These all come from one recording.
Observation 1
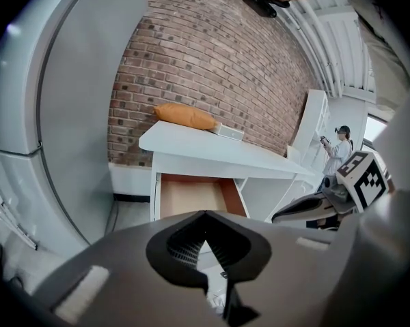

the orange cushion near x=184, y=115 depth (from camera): 54.7 centimetres
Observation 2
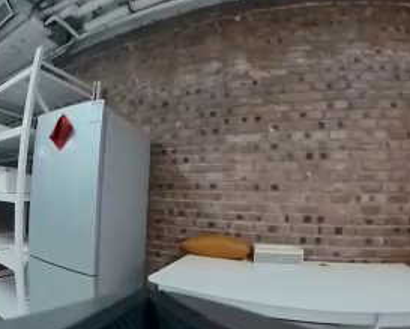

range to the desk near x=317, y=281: 88.7 centimetres
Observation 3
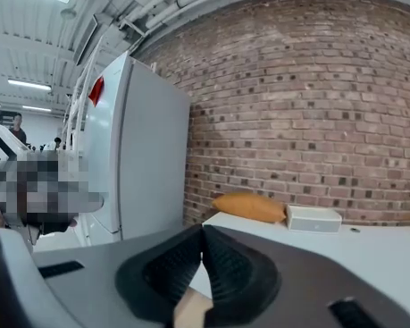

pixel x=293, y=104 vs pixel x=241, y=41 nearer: pixel x=293, y=104
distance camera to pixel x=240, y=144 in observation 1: 57.5 centimetres
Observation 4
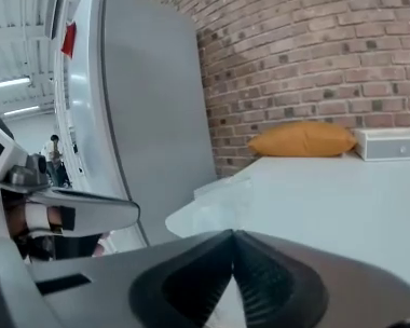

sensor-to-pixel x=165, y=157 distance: 67.6 centimetres
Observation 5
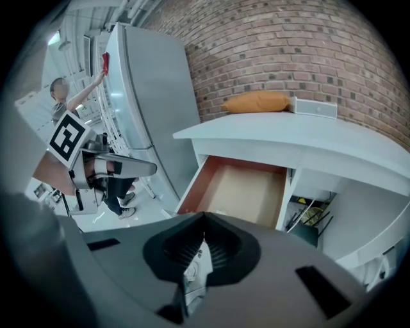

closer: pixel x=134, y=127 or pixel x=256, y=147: pixel x=256, y=147
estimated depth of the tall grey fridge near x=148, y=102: 43.7 centimetres
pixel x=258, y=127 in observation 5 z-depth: 20.4 centimetres
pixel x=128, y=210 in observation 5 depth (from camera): 94.0 centimetres
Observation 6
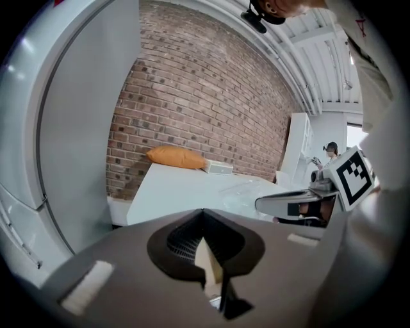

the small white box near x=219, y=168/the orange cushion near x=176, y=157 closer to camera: the orange cushion
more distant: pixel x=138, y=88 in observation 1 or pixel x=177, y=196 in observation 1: pixel x=138, y=88 in observation 1
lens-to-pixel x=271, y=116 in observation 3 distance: 71.9 centimetres
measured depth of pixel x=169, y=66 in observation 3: 116.2 centimetres
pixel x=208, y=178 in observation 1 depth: 44.9 centimetres
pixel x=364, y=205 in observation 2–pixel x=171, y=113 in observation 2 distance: 133.1 centimetres
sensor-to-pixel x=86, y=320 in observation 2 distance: 6.3 centimetres
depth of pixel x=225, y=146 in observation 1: 34.9 centimetres
